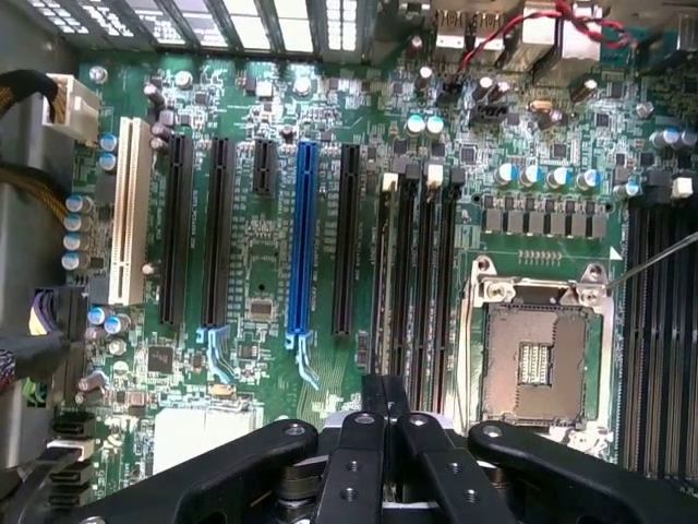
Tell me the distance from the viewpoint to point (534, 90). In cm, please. 21.2 cm.
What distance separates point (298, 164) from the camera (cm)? 20.2 cm.
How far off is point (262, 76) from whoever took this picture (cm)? 21.1 cm.
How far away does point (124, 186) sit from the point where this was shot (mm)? 193 mm.
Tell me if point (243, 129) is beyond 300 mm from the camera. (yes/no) No.
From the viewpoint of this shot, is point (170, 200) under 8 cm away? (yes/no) No.
